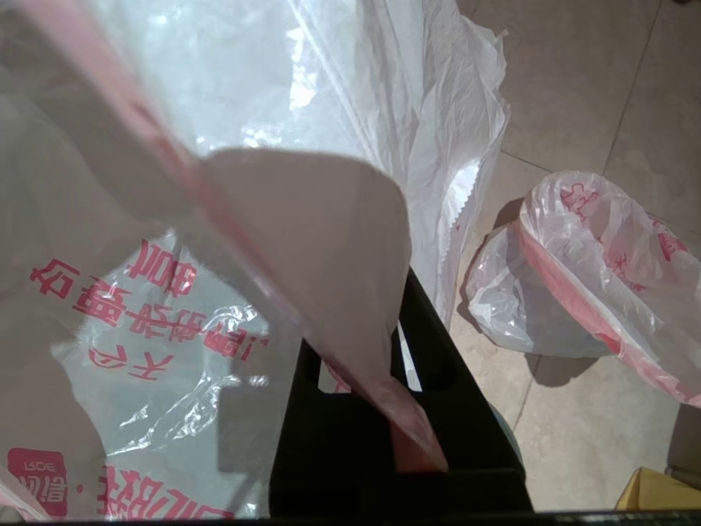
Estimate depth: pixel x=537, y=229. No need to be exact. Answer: Depth: 60cm.
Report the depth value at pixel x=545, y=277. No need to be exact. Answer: 58cm.
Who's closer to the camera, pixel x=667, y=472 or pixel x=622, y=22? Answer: It looks like pixel x=667, y=472 is nearer.
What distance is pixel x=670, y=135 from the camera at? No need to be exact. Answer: I'd estimate 79cm.
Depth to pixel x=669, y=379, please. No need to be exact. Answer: Around 41cm.
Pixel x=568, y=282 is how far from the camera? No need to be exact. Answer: It's roughly 54cm from the lens.
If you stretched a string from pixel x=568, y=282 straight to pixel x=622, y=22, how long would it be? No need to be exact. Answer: Around 57cm.
